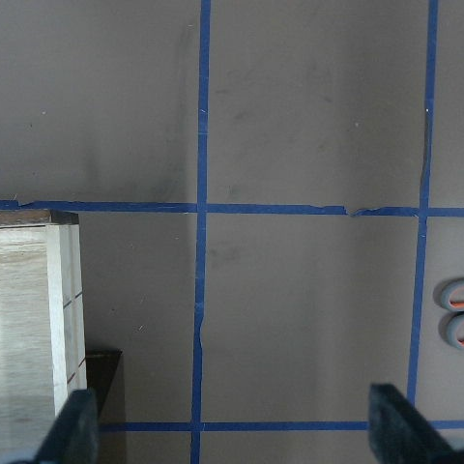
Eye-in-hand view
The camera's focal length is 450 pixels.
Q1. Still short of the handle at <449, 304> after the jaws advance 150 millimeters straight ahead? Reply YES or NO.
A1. YES.

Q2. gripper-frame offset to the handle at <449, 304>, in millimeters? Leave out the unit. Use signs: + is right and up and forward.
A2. (+262, -55, +330)

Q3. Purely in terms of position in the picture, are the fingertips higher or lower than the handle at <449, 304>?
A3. Lower.

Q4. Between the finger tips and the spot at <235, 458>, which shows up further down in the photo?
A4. The spot at <235, 458>.

